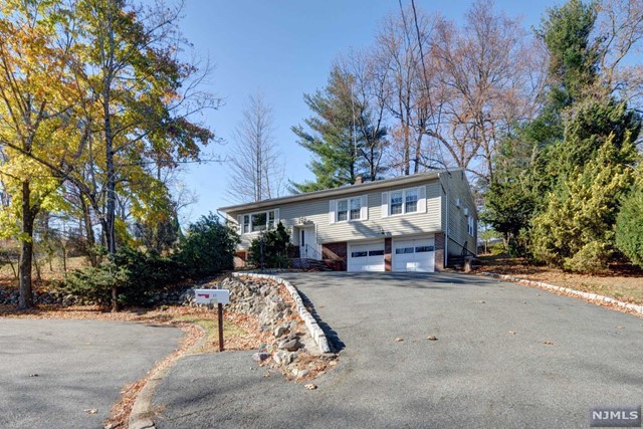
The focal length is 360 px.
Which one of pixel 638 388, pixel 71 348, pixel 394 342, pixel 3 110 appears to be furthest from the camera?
pixel 3 110

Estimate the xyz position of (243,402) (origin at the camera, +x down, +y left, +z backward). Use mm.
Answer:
(1921, 796, -3686)

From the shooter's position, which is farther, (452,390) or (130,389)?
(130,389)

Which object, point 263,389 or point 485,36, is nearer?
point 263,389

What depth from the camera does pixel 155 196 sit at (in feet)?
49.6

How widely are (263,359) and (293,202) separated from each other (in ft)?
53.3

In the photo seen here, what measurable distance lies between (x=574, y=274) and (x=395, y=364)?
1227 cm

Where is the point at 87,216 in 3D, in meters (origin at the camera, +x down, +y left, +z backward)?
(0.10, 11.46, -17.69)

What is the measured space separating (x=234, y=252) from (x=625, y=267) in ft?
53.6

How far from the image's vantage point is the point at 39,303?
49.4ft

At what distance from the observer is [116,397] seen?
14.1ft

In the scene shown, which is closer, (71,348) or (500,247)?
(71,348)

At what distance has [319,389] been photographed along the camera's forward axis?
12.7ft

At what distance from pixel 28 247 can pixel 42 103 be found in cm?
598

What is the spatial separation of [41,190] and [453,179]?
61.4 ft

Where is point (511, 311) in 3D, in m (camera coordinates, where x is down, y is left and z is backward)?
(1.97, -3.84, -7.27)

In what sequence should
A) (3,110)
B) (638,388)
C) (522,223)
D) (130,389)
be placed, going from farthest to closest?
(522,223) → (3,110) → (130,389) → (638,388)

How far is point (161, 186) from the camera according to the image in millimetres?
14992

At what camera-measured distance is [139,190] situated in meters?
15.0

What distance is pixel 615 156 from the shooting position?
14531 millimetres

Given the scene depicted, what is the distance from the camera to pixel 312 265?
18453 mm

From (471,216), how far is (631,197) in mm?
12660

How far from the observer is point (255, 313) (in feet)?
31.8
